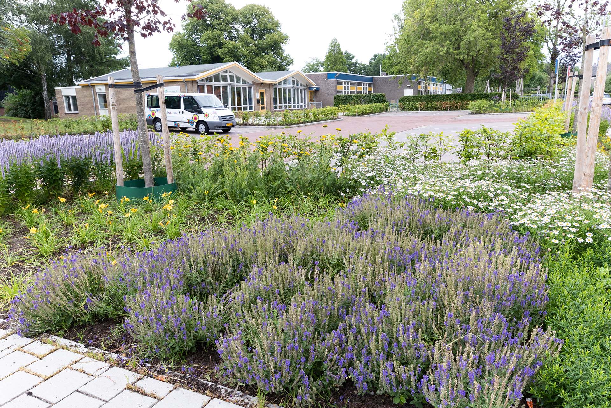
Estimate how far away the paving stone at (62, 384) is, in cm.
243.0
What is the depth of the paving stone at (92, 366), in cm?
260.0
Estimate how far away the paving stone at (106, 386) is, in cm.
243.0
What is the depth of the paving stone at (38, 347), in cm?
281.8
